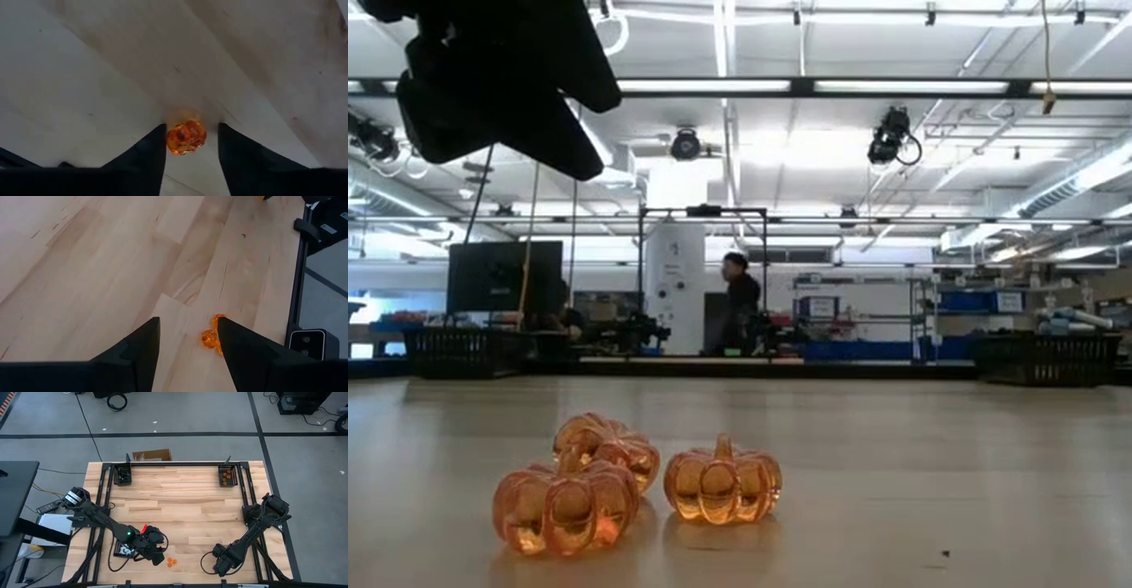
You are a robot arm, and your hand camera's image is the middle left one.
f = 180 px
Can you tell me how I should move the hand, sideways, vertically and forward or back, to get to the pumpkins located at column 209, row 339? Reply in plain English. You'd move 3.3 cm right, 7.1 cm down and 9.3 cm forward.
